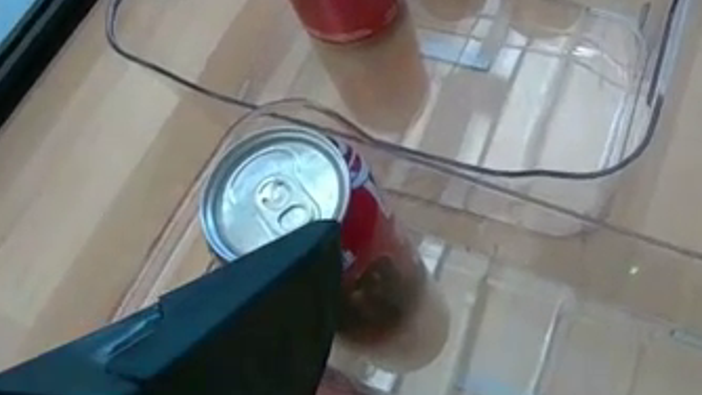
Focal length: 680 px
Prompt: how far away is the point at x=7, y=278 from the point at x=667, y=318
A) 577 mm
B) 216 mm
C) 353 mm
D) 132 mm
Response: C

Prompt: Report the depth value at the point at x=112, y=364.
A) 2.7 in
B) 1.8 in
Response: A

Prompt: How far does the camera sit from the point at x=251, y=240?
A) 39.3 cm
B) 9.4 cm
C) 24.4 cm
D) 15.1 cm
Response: C

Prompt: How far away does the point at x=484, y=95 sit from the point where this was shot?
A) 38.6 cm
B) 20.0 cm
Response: A

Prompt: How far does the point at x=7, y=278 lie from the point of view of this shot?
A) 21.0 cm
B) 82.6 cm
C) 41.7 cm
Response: C

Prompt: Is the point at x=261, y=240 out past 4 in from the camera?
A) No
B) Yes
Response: B

